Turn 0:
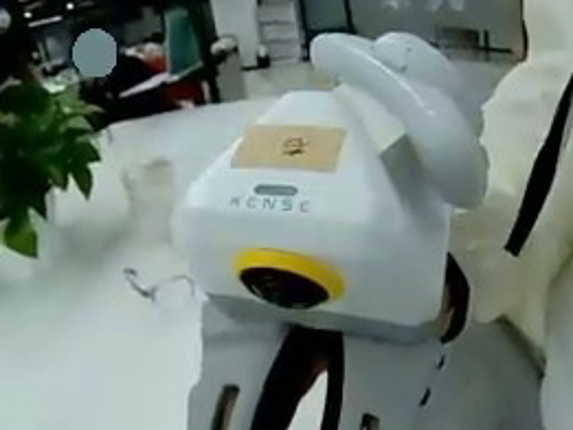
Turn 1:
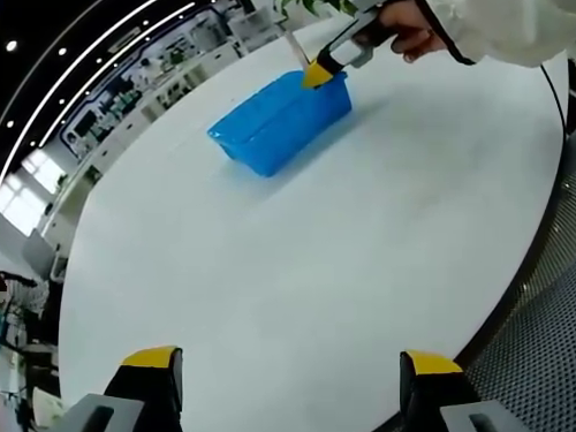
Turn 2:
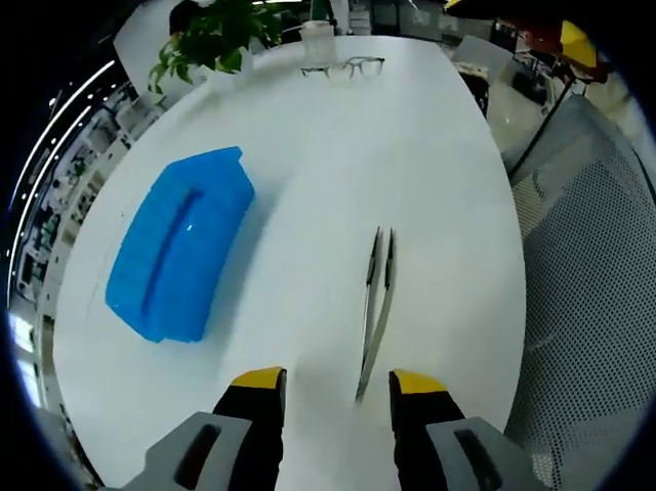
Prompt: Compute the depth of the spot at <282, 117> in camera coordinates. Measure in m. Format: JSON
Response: {"result_m": 0.25}

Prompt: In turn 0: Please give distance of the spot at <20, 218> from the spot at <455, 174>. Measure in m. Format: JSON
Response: {"result_m": 0.68}

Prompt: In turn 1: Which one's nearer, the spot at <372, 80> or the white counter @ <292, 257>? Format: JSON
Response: {"result": "white counter @ <292, 257>"}

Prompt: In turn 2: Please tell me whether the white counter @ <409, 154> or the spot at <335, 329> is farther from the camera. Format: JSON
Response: {"result": "white counter @ <409, 154>"}

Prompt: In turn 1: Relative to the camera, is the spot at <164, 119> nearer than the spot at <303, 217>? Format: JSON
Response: {"result": false}

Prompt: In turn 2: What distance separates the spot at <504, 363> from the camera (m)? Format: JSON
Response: {"result_m": 0.11}

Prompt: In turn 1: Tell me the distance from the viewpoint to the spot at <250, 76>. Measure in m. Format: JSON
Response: {"result_m": 0.61}

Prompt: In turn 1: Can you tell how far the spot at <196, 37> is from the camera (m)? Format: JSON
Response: {"result_m": 2.40}

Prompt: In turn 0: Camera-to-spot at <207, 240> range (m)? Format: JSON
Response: {"result_m": 0.11}

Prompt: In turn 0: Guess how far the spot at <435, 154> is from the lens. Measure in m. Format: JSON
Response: {"result_m": 0.10}

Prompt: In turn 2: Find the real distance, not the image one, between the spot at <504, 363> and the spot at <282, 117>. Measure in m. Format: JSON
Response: {"result_m": 0.38}

